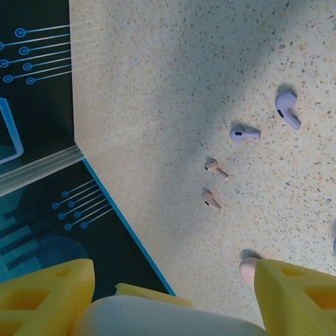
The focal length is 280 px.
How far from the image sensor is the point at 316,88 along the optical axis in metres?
0.203

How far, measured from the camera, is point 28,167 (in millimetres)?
790

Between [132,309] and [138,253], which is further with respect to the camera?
[138,253]

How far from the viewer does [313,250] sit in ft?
0.887

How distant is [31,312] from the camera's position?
6.0cm

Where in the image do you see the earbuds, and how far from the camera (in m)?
(285, 108), 0.220 m

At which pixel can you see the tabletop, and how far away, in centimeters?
(157,84), 36.4 centimeters

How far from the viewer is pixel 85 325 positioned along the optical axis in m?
0.071

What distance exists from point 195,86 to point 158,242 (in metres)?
0.409

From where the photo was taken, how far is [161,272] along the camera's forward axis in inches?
27.20

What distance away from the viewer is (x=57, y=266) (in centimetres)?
8.4

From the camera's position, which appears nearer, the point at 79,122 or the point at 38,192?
the point at 79,122

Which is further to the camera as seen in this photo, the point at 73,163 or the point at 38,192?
the point at 73,163

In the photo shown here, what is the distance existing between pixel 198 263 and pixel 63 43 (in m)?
0.491

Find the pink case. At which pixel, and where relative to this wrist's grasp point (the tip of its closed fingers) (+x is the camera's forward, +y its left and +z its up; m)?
(249, 269), offset (0.250, -0.101, -0.093)

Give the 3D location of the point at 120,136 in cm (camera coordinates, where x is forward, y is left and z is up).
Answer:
(53.2, 9.1, 6.0)

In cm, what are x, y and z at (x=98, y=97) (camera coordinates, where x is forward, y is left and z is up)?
(53.3, 13.3, 13.7)

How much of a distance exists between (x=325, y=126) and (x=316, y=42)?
0.203ft

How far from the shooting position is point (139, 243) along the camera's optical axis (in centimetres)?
78.9

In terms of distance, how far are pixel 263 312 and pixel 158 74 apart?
316 mm
